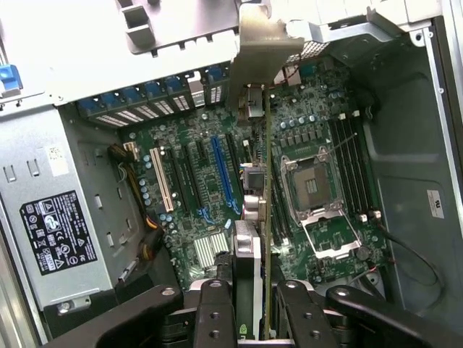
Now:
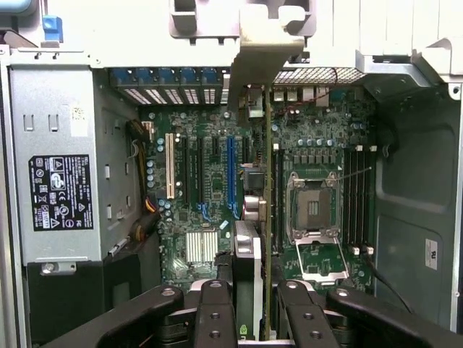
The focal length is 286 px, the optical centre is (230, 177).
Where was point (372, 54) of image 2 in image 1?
[327, 22]
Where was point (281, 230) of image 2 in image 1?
[285, 216]
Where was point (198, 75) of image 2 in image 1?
[163, 86]
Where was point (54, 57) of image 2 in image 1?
[18, 105]
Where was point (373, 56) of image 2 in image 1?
[329, 24]
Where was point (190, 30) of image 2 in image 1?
[149, 43]
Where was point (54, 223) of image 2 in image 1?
[59, 263]
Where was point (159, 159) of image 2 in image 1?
[150, 175]
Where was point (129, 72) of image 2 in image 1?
[96, 100]
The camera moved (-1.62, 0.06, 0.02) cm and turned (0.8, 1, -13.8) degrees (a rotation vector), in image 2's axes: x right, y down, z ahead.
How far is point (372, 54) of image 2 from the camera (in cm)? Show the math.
Match in image 1: (327, 22)
Lens distortion: small
With the camera's turn undone = (327, 22) rotated by (-0.8, -1, 13.8) degrees = (354, 55)
Parallax in x = 354 - 372 = -18 px
Pixels from centre = 354 - 230 = 124 px
Depth = (focal length × move right - pixels from centre × move ahead) / parallax = (286 × (-1.62) - 124 × 0.02) / (-18) = (-463.32 - 2.48) / (-18) = -465.8 / (-18) = 25.9 cm
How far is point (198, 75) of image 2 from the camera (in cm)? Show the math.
Match in image 1: (163, 86)
Lens distortion: small
With the camera's turn undone = (163, 86) rotated by (-0.8, -1, 13.8) degrees = (181, 76)
Parallax in x = 181 - 198 = -17 px
Pixels from centre = 181 - 230 = -49 px
Depth = (focal length × move right - pixels from centre × move ahead) / parallax = (286 × (-1.62) - (-49) × 0.02) / (-17) = (-463.32 - (-0.98)) / (-17) = -462.34 / (-17) = 27.2 cm
